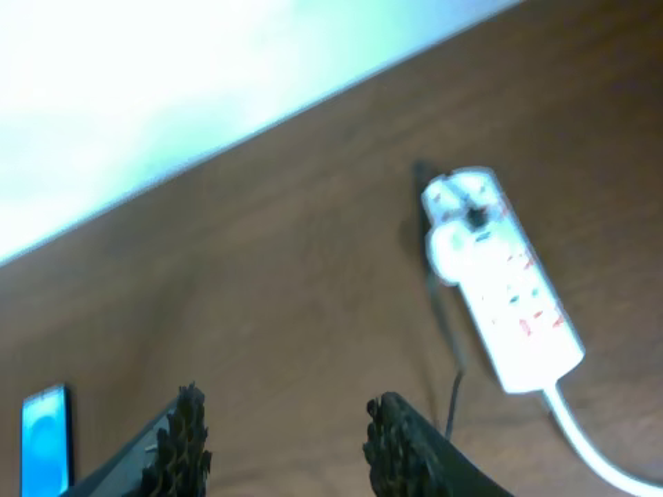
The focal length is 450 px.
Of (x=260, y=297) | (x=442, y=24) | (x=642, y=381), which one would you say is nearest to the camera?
(x=642, y=381)

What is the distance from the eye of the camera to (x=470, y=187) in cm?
44.7

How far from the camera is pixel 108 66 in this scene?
0.448 meters

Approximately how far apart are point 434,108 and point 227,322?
34.1cm

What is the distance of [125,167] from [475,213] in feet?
1.457

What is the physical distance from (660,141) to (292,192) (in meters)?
0.368

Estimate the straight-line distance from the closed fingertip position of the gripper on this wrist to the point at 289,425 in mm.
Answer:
374

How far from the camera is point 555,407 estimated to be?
37.1 cm

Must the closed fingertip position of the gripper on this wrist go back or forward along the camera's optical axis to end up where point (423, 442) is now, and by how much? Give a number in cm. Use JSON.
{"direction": "back", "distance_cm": 2.4}

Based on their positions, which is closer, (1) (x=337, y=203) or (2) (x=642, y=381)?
(2) (x=642, y=381)

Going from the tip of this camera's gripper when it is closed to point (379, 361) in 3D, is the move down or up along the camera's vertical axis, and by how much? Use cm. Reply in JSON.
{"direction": "down", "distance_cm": 7.4}

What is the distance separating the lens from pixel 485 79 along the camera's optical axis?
518 mm

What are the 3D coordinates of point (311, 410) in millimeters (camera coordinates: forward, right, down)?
(439, -21, 159)

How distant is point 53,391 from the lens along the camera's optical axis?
1.774 feet

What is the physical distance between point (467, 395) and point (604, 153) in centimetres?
26.4

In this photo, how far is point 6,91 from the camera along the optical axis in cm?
43.3

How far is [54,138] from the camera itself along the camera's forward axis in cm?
50.1

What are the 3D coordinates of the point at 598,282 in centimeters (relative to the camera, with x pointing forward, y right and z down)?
(40.7, 23.1, 2.9)

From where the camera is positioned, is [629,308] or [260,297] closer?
[629,308]

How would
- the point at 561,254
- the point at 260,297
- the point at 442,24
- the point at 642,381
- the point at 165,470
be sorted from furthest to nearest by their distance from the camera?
the point at 442,24 > the point at 260,297 > the point at 561,254 > the point at 642,381 > the point at 165,470

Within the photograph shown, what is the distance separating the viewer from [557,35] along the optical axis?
51.1 cm

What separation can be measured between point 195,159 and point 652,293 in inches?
20.72

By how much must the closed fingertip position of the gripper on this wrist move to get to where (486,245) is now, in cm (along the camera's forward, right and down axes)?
(29.5, 13.8, -3.7)

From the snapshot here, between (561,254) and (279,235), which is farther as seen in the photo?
(279,235)

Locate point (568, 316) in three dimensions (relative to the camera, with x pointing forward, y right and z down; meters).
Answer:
(0.404, 0.204, 0.059)

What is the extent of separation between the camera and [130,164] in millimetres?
574

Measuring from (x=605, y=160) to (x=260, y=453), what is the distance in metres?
0.436
